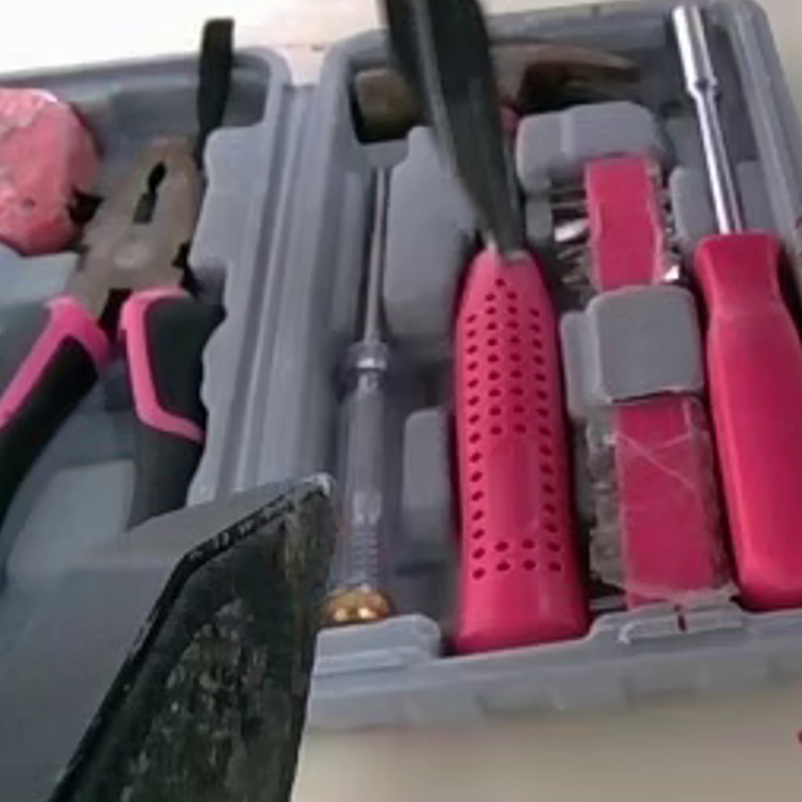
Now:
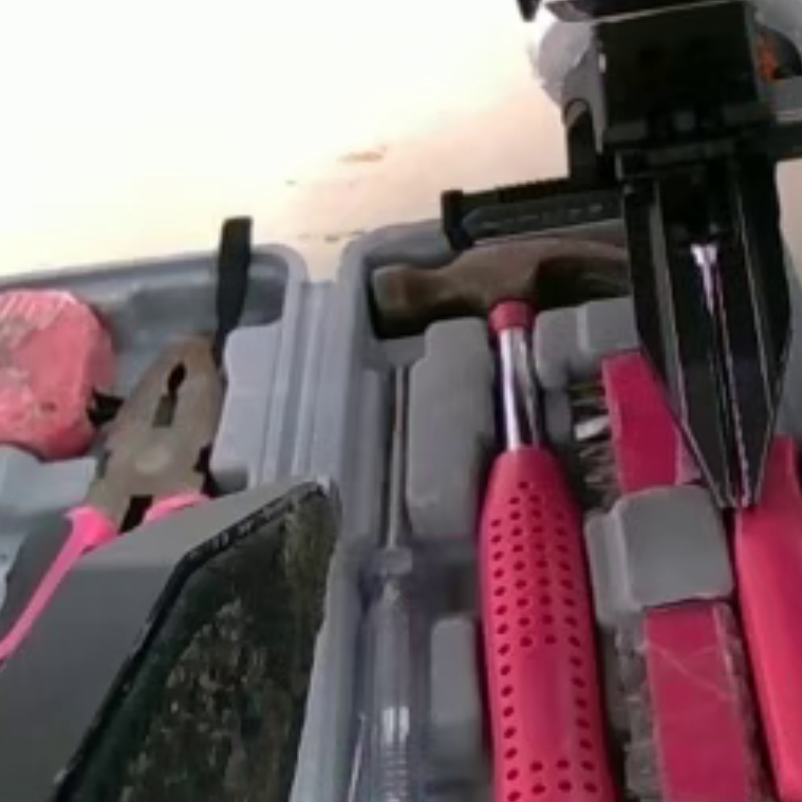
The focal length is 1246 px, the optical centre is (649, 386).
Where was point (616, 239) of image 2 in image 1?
[602, 45]
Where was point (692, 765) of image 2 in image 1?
[655, 547]
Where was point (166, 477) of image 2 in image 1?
[145, 271]
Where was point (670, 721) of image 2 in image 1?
[635, 506]
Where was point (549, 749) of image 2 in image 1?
[516, 530]
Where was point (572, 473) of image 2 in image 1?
[549, 273]
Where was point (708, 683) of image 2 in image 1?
[675, 471]
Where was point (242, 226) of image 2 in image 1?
[223, 27]
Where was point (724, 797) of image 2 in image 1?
[684, 577]
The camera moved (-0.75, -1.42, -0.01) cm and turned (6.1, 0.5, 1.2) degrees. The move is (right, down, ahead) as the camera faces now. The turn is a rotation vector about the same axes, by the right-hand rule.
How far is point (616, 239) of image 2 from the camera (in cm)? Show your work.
Match in image 1: (602, 45)
Lens distortion: small
Without the rotation = (602, 45) rotated by (-6.1, -0.5, -1.2) degrees = (587, 185)
Shift in y = 185 - 239 = -54 px
Pixels from centre = 185 - 386 = -201 px
Depth = (focal length * move down - pixels from centre * move ahead) / shift = (1246 * (-1.42) - (-201) * (-0.01)) / (-54) = (-1769.32 - 2.01) / (-54) = -1771.33 / (-54) = 32.8 cm
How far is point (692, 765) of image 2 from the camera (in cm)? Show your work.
Match in image 1: (655, 547)
Lens distortion: small
Without the rotation = (655, 547) rotated by (-6.1, -0.5, -1.2) degrees = (649, 684)
Shift in y = 684 - 765 = -81 px
Pixels from centre = 684 - 386 = 298 px
Depth = (focal length * move down - pixels from centre * move ahead) / shift = (1246 * (-1.42) - 298 * (-0.01)) / (-81) = (-1769.32 - (-2.98)) / (-81) = -1766.34 / (-81) = 21.8 cm
